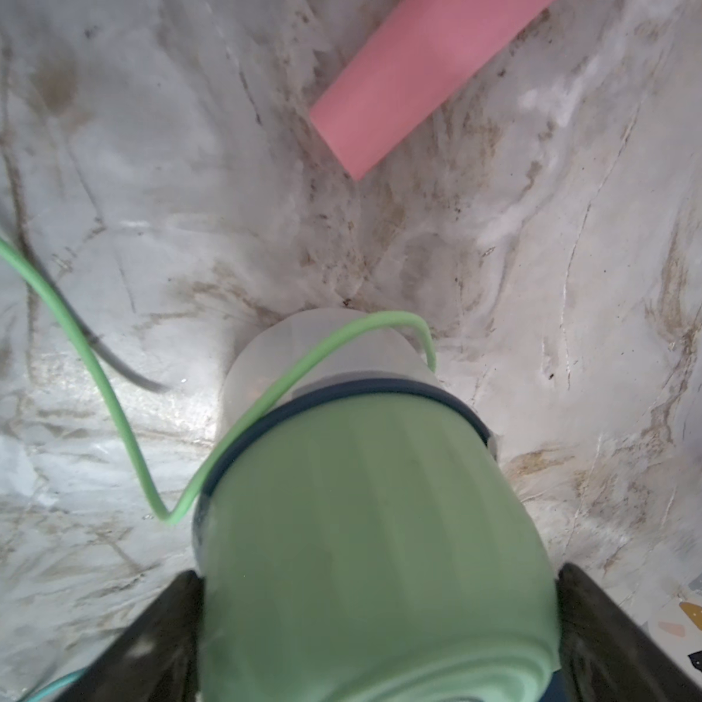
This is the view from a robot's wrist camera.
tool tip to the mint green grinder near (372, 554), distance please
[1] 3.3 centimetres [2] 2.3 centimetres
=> 1
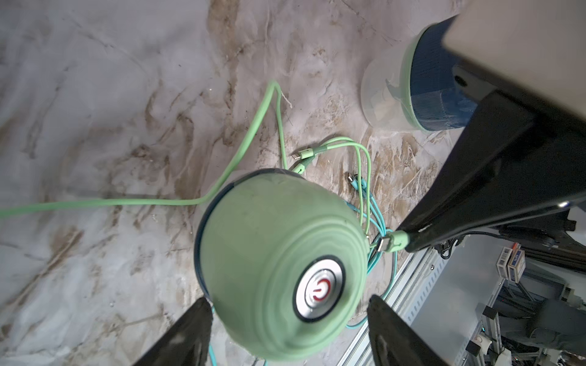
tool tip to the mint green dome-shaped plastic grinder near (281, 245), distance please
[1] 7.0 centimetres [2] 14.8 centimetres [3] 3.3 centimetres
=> 3
